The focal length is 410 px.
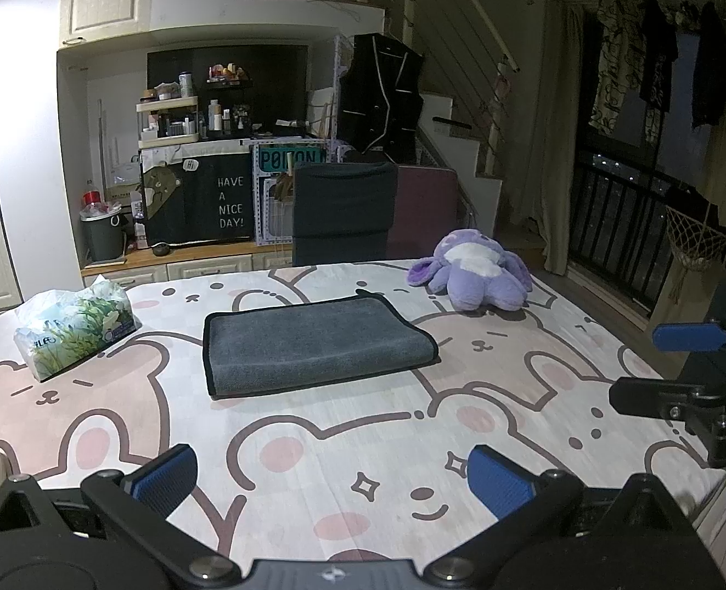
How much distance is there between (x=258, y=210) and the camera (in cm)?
220.6

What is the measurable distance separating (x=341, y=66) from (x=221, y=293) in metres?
1.771

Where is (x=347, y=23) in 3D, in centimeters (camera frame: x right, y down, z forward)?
(-4.9, -145.0, 182.6)

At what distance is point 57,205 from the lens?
1.704 meters

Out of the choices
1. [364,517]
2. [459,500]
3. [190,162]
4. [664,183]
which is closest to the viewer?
[364,517]

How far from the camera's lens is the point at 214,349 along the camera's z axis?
522 millimetres

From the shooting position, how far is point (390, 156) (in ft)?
7.398

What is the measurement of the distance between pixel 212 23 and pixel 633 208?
289.3 centimetres

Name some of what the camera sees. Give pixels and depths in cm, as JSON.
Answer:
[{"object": "purple plush", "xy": [475, 276], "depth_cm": 69.2}, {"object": "tissue pack", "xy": [76, 327], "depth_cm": 45.9}]

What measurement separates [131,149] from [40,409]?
230.9 centimetres

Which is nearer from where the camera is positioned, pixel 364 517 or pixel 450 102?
pixel 364 517

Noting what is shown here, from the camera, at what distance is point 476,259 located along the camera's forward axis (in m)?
0.738

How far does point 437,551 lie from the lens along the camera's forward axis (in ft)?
0.998

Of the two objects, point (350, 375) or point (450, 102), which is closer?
point (350, 375)

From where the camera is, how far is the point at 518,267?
0.794m

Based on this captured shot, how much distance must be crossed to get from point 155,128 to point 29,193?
78.0 centimetres

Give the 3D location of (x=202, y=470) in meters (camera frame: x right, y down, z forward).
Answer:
(-0.158, 0.170, 0.356)

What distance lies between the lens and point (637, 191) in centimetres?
243.3
